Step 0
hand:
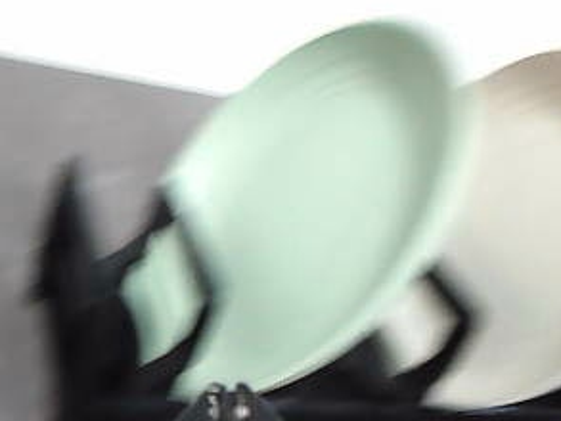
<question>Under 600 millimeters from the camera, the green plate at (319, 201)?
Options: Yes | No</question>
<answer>Yes</answer>
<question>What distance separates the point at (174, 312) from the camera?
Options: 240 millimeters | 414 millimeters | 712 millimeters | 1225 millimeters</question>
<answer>414 millimeters</answer>
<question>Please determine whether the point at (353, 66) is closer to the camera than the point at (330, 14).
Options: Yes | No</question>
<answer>Yes</answer>
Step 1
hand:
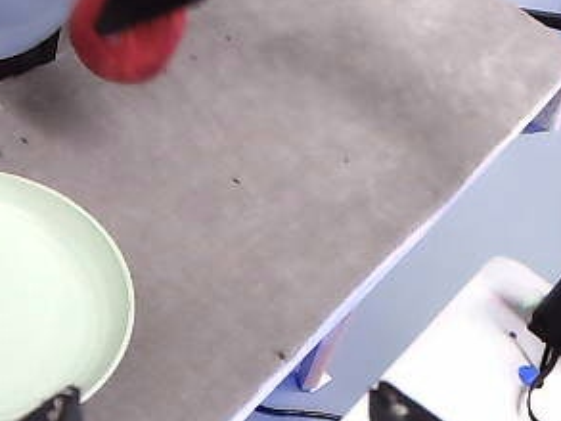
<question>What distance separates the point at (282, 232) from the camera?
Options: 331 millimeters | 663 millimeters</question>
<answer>663 millimeters</answer>
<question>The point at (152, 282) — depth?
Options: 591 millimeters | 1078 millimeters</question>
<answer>591 millimeters</answer>
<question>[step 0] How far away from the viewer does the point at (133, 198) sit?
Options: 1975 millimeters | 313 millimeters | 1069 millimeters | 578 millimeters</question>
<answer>578 millimeters</answer>
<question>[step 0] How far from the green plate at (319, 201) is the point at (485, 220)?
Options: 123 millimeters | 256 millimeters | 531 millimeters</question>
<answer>123 millimeters</answer>
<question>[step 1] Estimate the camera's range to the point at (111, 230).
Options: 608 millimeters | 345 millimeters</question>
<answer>608 millimeters</answer>
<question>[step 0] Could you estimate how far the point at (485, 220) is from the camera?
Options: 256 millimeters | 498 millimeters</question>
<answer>498 millimeters</answer>
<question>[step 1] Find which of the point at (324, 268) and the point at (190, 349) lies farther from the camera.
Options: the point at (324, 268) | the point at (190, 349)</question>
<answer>the point at (324, 268)</answer>
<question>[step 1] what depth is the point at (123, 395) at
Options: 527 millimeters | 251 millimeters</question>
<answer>527 millimeters</answer>
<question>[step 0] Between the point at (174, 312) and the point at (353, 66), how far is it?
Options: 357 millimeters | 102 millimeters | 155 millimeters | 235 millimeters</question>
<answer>155 millimeters</answer>
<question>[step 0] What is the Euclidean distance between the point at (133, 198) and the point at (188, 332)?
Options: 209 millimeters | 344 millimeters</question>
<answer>209 millimeters</answer>
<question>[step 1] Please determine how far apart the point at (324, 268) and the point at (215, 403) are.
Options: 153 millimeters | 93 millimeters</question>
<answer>153 millimeters</answer>
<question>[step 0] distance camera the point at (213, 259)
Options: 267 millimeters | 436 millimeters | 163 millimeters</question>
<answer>436 millimeters</answer>
